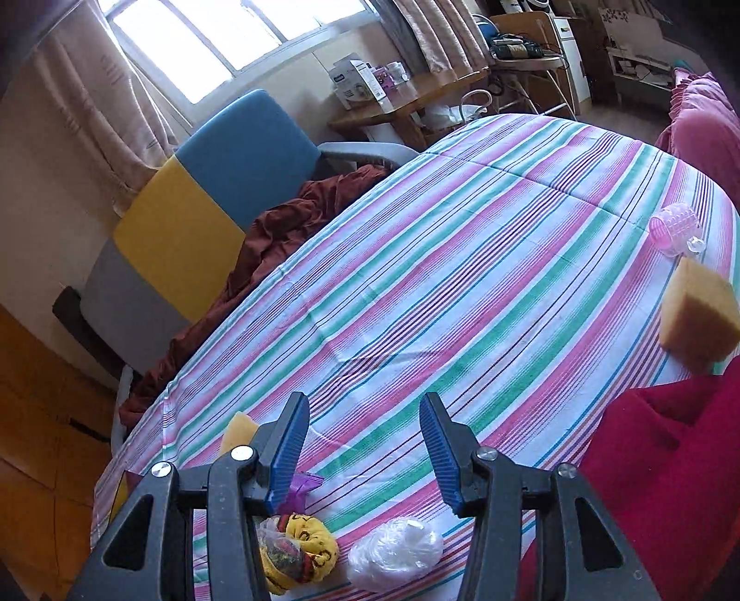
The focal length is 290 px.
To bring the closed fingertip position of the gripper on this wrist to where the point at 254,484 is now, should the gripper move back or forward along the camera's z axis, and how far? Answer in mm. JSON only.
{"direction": "back", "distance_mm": 61}

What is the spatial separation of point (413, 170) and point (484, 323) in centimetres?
33.6

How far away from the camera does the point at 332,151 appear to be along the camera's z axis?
774 millimetres

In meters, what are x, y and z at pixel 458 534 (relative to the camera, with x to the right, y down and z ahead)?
(0.062, 0.140, 0.142)

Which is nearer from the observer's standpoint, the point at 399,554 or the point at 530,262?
the point at 399,554

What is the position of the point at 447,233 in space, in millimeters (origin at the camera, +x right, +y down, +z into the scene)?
(96, -104, 309)

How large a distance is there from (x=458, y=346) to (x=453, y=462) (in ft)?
0.528

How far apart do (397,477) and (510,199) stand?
31.9 cm

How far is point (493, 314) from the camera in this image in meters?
0.225

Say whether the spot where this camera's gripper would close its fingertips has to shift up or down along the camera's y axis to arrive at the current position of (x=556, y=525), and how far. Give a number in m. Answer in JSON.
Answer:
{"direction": "down", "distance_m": 0.018}

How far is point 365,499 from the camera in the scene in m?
0.190

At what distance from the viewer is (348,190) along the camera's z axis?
1.909 ft

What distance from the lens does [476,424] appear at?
0.600ft

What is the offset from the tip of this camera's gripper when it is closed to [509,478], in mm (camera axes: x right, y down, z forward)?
(40, 7, -66)

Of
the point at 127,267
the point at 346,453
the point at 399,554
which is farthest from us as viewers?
the point at 127,267

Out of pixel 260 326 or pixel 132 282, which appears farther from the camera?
pixel 132 282

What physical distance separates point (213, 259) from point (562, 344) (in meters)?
0.984

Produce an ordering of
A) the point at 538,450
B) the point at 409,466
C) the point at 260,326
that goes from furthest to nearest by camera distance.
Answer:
the point at 260,326
the point at 409,466
the point at 538,450

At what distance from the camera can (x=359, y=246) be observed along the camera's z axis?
0.380m

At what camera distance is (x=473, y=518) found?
0.144 m

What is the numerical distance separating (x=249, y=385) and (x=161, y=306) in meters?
0.804

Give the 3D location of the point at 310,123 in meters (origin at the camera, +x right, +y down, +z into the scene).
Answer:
(-0.239, -0.884, 1.022)

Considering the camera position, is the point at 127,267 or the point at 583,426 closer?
the point at 583,426

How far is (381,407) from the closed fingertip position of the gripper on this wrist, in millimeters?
109

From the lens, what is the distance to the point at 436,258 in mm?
296

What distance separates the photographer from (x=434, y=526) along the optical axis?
0.502 ft

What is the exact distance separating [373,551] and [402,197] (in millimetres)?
427
